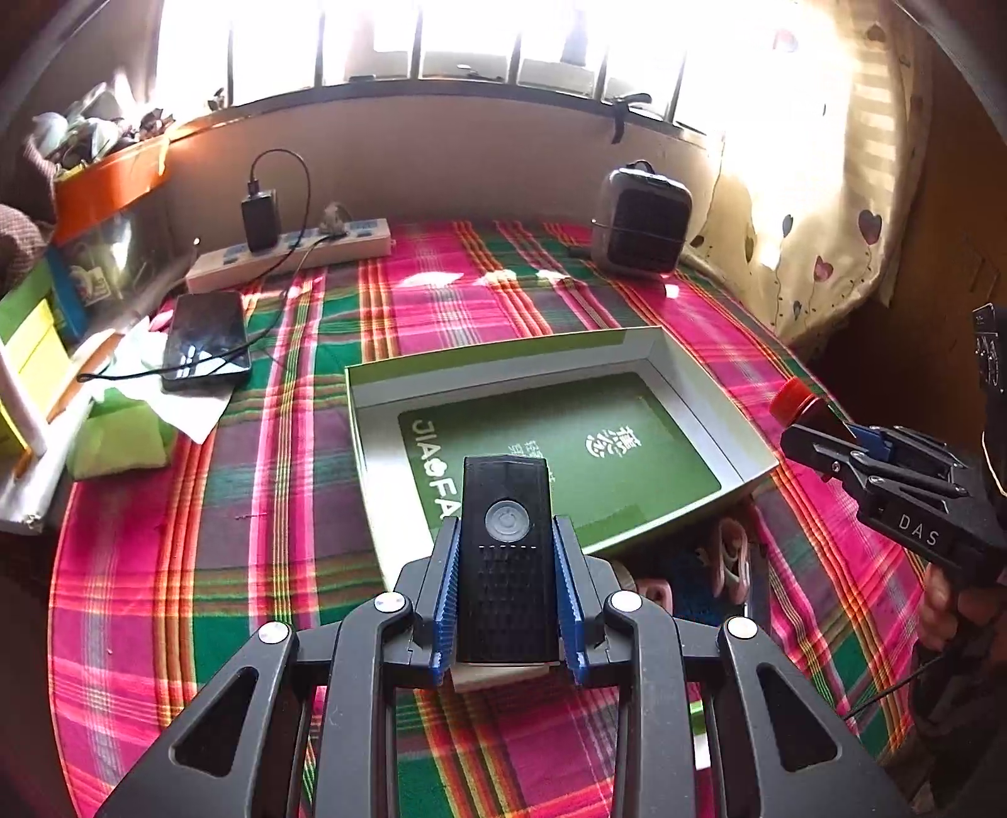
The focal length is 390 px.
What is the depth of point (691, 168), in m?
0.529
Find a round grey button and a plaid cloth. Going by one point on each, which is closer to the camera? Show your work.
Round grey button: pixel (508, 523), depth: about 11.0 cm
Plaid cloth: pixel (291, 549), depth: about 17.4 cm
Compare the depths: 11.0 < 17.4
Closer to the camera: round grey button
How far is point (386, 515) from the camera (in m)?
0.194
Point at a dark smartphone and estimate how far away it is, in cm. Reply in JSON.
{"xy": [208, 324], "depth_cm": 26.1}
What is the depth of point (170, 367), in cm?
20.6
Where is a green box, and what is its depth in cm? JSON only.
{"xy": [645, 447], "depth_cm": 24.9}
